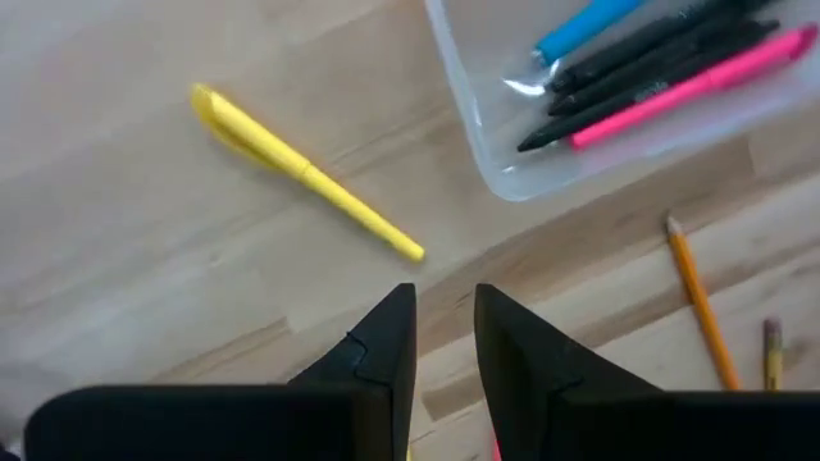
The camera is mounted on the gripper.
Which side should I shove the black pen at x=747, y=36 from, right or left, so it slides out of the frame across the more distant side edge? right
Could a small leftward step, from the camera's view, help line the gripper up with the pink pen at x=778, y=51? no
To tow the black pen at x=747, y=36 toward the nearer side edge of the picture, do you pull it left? no
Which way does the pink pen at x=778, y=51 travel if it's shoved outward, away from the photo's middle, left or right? right
